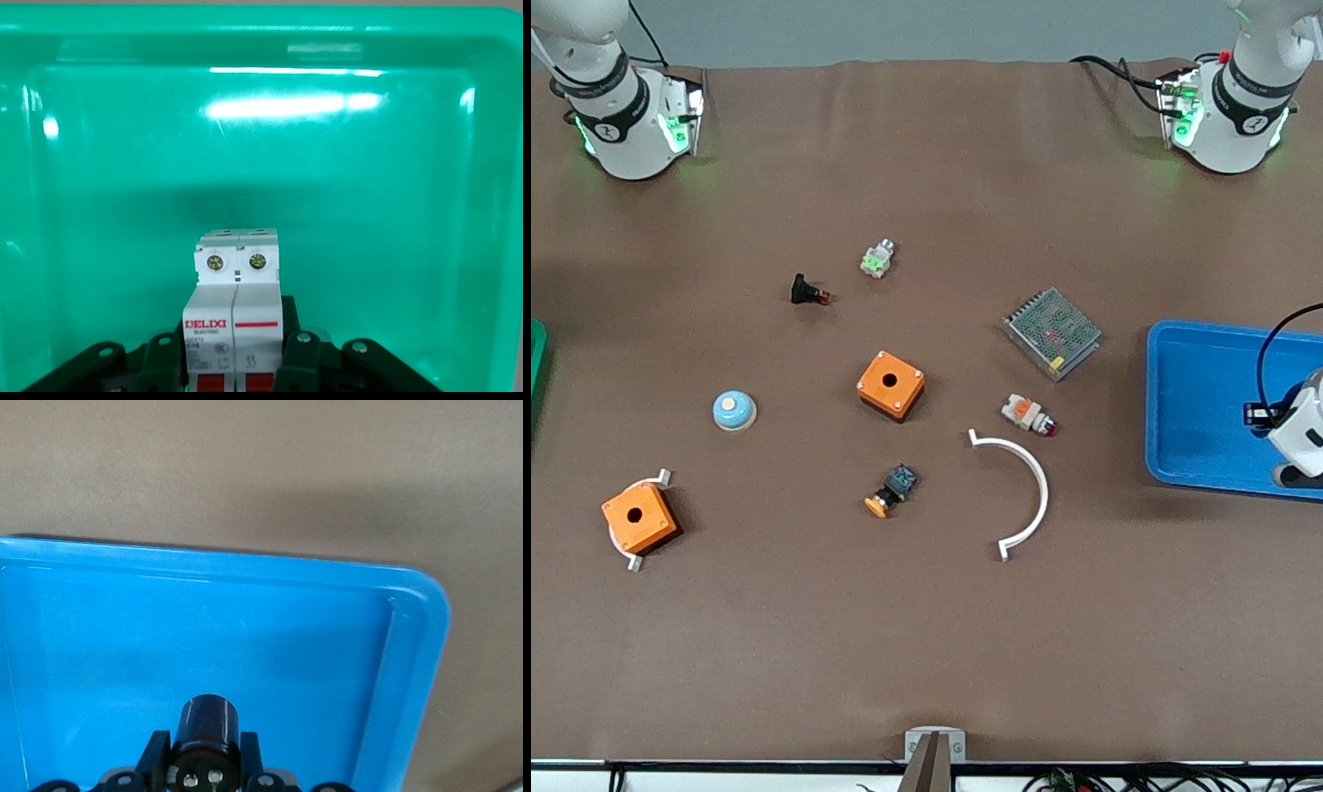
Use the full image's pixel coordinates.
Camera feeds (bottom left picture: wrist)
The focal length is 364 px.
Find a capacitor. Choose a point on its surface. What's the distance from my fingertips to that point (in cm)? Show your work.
Where the fingertips would meet: at (203, 765), depth ≈ 16.4 cm
Capacitor: at (204, 748), depth ≈ 13.8 cm
Forward = object depth - fingertip depth = 13.8 - 16.4 = -2.6 cm
Right of the fingertips ≈ 0.2 cm
Down from the fingertips ≈ -1.6 cm
Straight-line distance = sqrt(forward^2 + right^2 + down^2) = sqrt((-2.6)^2 + 0.2^2 + (-1.6)^2) = 3.1 cm
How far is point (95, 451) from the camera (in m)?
0.234
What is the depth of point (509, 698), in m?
0.278
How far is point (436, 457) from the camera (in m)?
0.225
